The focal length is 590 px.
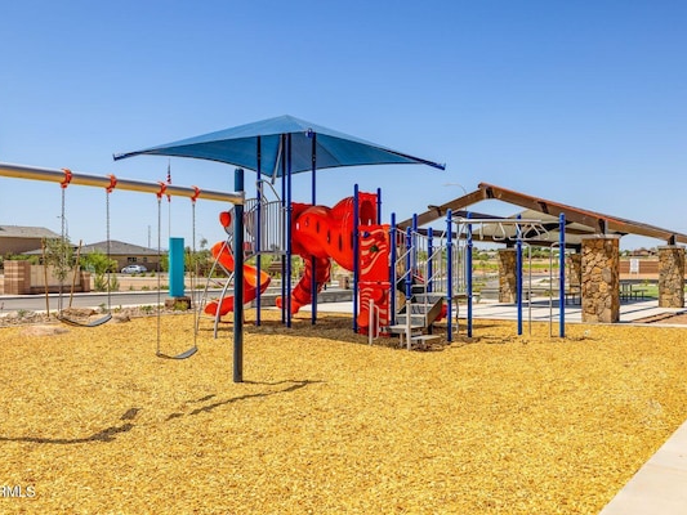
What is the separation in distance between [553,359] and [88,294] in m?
26.1

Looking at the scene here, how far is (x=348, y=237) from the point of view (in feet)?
39.0

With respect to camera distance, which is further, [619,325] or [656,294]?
[656,294]

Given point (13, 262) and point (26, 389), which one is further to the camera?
point (13, 262)

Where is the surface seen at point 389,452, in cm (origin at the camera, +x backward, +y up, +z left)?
(-457, -152, -36)

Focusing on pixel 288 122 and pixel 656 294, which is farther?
pixel 656 294

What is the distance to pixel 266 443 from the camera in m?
4.83

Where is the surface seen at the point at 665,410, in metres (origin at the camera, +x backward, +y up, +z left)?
(-5.83, -1.53, -3.24)

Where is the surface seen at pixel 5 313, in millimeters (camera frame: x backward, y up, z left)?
(-17793, -1670, 10053)

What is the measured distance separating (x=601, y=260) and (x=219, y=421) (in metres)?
11.4

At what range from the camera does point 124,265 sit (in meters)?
70.6

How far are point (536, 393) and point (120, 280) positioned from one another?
4810 cm

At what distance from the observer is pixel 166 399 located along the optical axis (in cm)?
639

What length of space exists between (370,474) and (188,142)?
33.8 feet

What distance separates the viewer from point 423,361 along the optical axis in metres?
8.88

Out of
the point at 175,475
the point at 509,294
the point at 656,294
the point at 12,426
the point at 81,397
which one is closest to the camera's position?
the point at 175,475

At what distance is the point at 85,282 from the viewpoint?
1254 inches

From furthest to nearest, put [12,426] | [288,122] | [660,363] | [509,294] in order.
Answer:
[509,294] → [288,122] → [660,363] → [12,426]

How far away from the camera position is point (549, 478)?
4.00 metres

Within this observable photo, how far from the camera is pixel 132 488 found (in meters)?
3.90

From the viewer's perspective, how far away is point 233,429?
5257 millimetres

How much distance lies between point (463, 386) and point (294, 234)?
6630mm

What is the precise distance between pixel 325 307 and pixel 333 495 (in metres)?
16.0
